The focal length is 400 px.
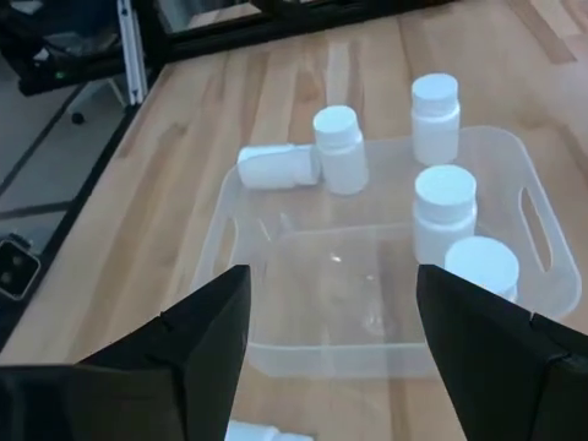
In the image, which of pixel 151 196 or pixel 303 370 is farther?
pixel 151 196

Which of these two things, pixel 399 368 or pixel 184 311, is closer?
pixel 184 311

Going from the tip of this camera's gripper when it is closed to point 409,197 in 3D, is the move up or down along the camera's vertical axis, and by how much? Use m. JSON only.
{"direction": "up", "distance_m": 0.037}

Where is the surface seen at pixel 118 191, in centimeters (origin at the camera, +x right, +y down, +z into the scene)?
(-19.6, -3.2, 45.1)

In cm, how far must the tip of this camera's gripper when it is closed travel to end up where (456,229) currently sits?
15.2

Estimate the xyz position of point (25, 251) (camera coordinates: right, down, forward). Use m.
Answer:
(-0.249, 0.029, 0.374)

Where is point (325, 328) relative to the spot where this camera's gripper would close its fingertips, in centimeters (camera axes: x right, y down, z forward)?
(0.8, 5.8, 17.1)

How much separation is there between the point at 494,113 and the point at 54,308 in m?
0.45

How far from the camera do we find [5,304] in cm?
35.1

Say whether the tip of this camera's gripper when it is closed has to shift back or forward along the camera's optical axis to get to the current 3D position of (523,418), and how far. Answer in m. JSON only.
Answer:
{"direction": "back", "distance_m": 0.042}

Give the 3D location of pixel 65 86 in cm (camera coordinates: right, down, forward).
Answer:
(-40.4, -23.7, 71.1)

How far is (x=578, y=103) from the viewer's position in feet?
1.18

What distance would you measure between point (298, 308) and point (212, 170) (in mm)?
204

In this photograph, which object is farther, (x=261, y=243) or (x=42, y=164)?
(x=42, y=164)

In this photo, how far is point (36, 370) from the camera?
3.5 centimetres

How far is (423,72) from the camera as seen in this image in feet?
1.50

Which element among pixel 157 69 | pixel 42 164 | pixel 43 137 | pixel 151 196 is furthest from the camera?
pixel 43 137

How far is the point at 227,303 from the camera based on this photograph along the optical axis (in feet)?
0.27

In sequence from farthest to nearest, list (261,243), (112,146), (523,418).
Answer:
(112,146)
(261,243)
(523,418)

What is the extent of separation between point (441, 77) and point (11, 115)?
3.35 metres

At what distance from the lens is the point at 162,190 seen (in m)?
0.43

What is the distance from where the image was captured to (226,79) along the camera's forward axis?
0.56 meters

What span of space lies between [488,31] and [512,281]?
0.41 m

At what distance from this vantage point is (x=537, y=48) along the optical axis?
43.2 centimetres

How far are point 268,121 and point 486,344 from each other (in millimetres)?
422

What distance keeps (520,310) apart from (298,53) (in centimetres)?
55.0

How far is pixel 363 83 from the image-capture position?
0.47 metres
